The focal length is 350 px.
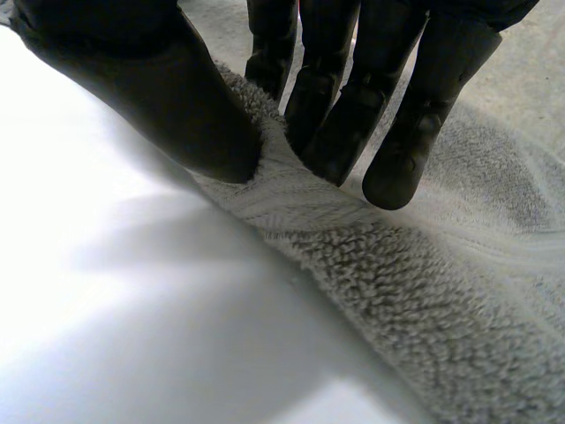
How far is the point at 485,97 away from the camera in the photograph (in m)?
0.598

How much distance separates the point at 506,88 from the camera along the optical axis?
57.1 cm

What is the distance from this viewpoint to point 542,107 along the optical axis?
53.6 centimetres

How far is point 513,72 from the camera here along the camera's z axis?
56.1 cm
